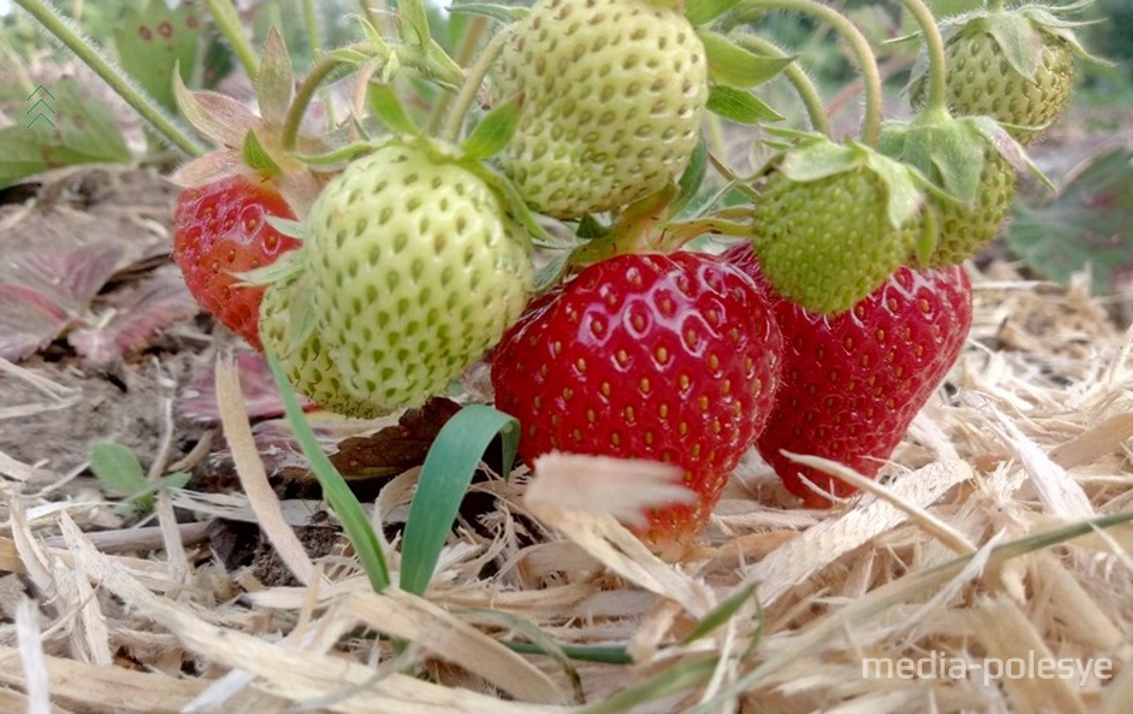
What's the minimum gripper opening that fits around the small green strawberry at pixel (411,272)?
A: 57mm B: 27mm
Answer:
B
Give me the width of the red strawberry with green tip at pixel (645,371), please.
A: 35mm B: 5mm C: 19mm D: 10mm
Answer:
A
Distance of the small green strawberry at pixel (411,272) relative to the green leaf at pixel (332,483)?
A: 43mm B: 26mm
Answer:
B
Guess how far the small green strawberry at pixel (411,272) is from the lens.
A: 317mm B: 191mm
Answer:
B
